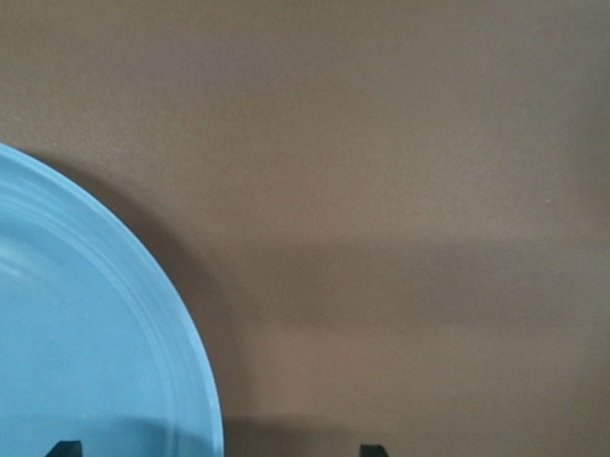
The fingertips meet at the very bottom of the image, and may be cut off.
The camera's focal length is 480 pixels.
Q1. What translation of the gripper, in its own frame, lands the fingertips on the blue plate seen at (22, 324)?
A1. left by 7.0cm, then up by 4.5cm, then forward by 0.6cm

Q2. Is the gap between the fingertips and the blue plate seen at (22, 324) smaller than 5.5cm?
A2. no

